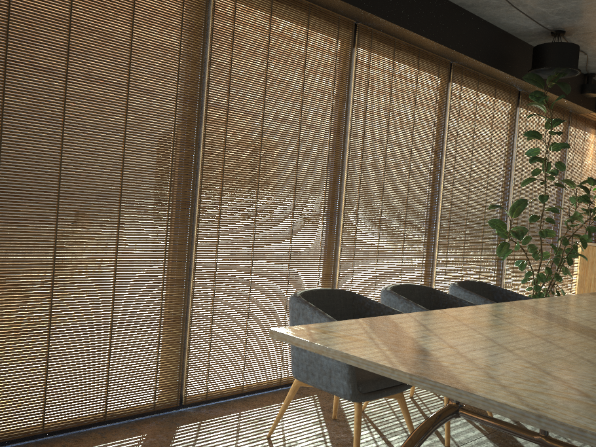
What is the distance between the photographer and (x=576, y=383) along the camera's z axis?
6.61 ft

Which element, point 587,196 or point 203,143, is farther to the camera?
point 587,196

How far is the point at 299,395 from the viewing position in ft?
14.9

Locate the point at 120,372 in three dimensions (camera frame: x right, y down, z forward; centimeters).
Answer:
(-112, 94, 369)

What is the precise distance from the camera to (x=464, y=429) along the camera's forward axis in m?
4.06

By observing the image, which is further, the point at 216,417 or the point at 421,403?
the point at 421,403

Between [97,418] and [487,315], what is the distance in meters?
2.45

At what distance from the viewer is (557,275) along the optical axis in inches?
267

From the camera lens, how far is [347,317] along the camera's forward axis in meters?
3.88

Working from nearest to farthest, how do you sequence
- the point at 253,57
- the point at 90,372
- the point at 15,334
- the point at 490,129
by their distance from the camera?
1. the point at 15,334
2. the point at 90,372
3. the point at 253,57
4. the point at 490,129

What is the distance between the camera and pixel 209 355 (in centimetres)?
416

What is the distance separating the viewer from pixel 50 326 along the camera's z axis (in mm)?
3371

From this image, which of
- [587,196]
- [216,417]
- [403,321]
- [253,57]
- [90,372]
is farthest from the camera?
[587,196]

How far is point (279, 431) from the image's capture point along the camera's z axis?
3.78 metres

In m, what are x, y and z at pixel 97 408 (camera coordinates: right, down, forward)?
(-1.24, 1.14, 3.60)

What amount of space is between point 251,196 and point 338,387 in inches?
64.6

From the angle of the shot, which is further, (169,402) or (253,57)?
(253,57)

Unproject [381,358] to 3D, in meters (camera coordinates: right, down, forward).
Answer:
(0.31, 0.50, 2.15)

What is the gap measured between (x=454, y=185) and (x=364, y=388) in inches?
134

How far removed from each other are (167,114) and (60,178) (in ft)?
2.67

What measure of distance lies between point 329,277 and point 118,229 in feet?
6.44

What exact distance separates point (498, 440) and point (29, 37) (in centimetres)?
383

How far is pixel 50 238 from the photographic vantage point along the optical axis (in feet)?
11.0
